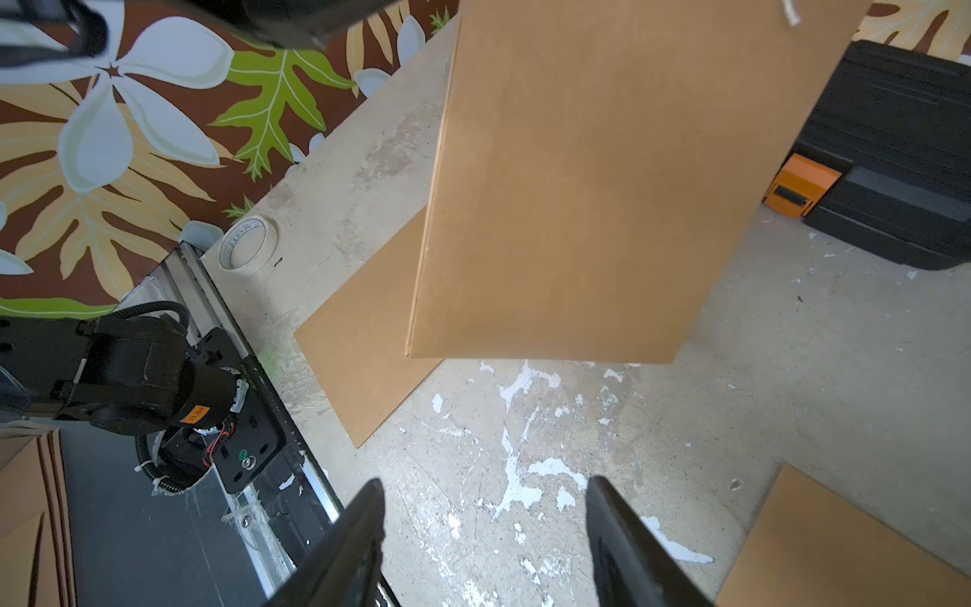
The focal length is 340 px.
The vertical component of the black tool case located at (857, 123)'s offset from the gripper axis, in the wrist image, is 0.086 m up.
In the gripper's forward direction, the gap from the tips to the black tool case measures 0.254 m.
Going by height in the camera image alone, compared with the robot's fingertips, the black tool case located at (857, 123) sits higher.
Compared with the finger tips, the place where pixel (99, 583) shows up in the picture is lower.
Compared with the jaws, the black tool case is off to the right.
